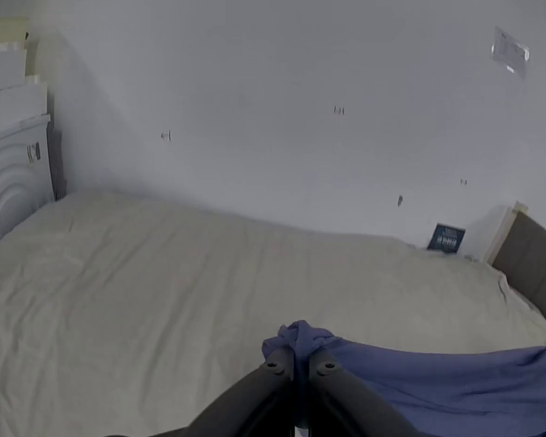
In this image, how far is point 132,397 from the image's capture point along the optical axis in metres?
0.354

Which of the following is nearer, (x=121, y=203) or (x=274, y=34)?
(x=274, y=34)

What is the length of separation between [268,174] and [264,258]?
358mm

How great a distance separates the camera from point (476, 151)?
860 millimetres

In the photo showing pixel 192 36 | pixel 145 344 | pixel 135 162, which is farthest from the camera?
pixel 135 162

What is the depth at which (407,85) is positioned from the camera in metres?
0.808

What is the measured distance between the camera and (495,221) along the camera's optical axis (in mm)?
967

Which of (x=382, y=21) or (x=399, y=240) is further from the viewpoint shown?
(x=399, y=240)

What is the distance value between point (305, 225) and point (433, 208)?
56.3 cm

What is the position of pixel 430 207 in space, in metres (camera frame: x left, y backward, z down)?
(-0.664, -0.990, -0.054)

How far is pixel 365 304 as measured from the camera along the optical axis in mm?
663

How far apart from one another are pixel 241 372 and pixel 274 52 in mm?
956

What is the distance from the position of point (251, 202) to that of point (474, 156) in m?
0.962

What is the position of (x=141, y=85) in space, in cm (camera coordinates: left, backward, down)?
(54.0, -90.6, -53.7)

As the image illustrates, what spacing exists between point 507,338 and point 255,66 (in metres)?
1.251

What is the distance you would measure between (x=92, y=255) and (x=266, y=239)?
56.7 centimetres

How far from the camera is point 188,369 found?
1.420 feet

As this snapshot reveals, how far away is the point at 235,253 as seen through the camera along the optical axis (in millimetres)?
798

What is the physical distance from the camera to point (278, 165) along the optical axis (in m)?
0.993

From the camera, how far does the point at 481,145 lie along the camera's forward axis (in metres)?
0.845

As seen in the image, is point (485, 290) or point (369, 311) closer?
point (369, 311)

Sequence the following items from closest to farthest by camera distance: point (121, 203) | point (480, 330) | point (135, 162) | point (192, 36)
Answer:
1. point (480, 330)
2. point (192, 36)
3. point (121, 203)
4. point (135, 162)

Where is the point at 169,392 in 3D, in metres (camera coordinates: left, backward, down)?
(0.193, -0.381, 0.303)
